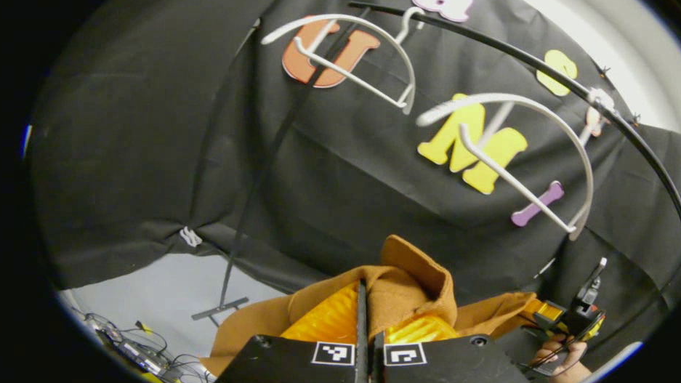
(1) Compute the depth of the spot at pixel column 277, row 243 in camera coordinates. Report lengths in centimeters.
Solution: 111.5
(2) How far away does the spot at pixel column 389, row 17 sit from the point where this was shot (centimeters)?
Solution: 58.6
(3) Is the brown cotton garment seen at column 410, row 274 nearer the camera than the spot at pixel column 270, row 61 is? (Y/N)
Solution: Y
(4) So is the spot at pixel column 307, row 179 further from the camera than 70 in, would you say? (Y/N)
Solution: N
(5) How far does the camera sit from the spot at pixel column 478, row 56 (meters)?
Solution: 0.562
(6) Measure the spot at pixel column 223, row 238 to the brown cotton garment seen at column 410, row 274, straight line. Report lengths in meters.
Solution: 1.184
